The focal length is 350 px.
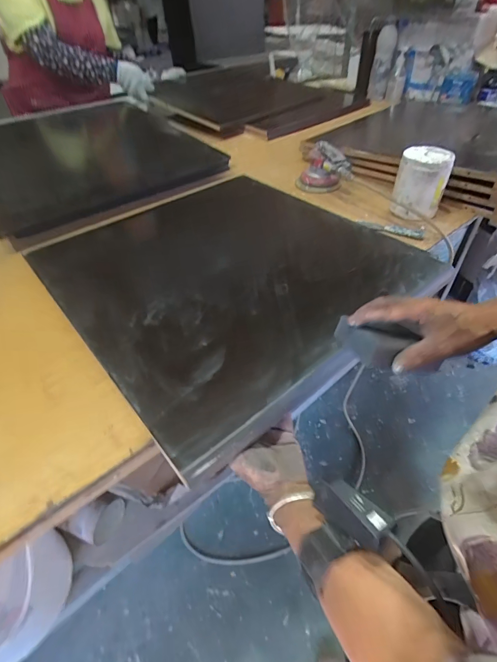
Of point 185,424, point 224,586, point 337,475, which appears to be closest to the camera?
point 185,424

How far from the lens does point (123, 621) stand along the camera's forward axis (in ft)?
2.925

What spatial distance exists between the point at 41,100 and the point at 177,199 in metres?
0.894

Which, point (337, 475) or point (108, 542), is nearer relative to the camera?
point (108, 542)

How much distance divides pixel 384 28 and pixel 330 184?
107.2cm

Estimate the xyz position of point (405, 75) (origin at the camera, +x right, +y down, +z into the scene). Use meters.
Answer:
(0.630, -1.029, 1.400)

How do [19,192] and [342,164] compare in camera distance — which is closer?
[19,192]

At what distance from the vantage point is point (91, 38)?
53.67 inches

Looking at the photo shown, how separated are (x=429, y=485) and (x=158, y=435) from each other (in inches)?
40.39

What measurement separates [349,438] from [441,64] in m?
1.444

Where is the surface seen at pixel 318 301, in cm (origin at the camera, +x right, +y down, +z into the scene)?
(11.3, -4.8, 56.3)

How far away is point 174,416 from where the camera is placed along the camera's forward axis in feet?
1.349

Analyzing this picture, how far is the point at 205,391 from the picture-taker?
43.3 centimetres

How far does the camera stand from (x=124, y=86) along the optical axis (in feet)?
4.042

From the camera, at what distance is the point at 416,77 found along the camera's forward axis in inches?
54.05

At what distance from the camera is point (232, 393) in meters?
0.428

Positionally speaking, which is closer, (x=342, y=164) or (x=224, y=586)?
(x=342, y=164)

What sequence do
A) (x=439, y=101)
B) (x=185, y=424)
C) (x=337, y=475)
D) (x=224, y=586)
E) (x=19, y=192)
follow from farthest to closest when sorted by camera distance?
(x=439, y=101) > (x=337, y=475) > (x=224, y=586) > (x=19, y=192) > (x=185, y=424)

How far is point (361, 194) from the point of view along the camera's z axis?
0.831 meters

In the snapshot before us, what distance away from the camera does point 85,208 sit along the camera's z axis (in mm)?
783

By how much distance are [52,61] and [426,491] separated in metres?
1.781

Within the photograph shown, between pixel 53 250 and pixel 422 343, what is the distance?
2.195ft

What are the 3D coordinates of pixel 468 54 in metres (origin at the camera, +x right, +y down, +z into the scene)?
(0.790, -0.994, 1.251)
